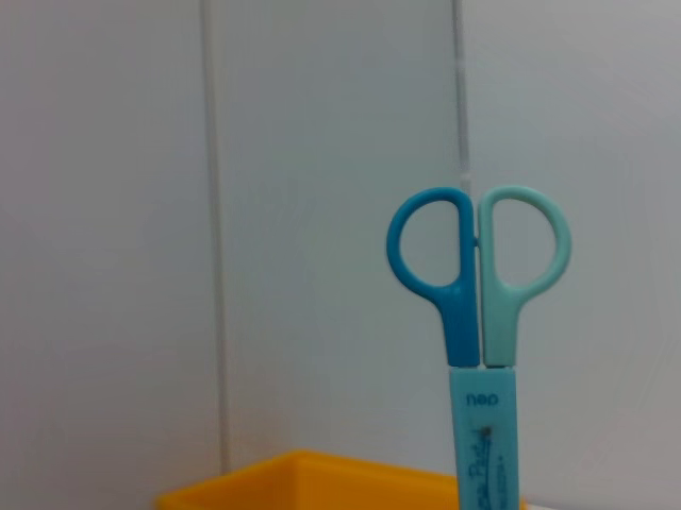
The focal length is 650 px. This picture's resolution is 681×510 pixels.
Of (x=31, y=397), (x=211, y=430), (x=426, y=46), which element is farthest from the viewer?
(x=426, y=46)

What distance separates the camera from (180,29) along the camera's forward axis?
459 mm

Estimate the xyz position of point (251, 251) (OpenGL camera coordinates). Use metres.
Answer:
(-0.063, 0.005, -0.499)

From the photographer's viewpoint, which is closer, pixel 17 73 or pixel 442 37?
pixel 17 73

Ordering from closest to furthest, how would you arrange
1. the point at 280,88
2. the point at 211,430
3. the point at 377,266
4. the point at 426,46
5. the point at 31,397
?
the point at 31,397 < the point at 211,430 < the point at 280,88 < the point at 377,266 < the point at 426,46

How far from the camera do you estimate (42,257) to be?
36.6 cm

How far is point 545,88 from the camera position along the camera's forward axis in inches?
29.02

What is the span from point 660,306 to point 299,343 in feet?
1.266

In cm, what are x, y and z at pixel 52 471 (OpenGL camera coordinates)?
(-15.5, -11.9, -36.3)

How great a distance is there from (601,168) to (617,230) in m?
0.069

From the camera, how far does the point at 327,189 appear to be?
58.2 centimetres

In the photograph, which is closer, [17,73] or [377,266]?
[17,73]

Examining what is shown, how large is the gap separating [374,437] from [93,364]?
0.309 meters

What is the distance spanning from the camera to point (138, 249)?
41.8cm

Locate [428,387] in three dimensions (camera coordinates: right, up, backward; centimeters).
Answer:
(10.3, -14.0, -70.1)

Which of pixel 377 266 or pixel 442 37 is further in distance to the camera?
pixel 442 37

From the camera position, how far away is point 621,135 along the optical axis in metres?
0.689

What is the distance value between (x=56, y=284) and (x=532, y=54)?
59.0 cm

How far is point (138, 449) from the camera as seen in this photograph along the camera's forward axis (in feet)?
1.335

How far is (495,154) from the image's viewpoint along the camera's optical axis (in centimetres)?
77.4

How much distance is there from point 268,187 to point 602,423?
45.5 cm

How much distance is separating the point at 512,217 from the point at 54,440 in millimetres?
560

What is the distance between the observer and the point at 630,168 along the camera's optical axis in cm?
68.4
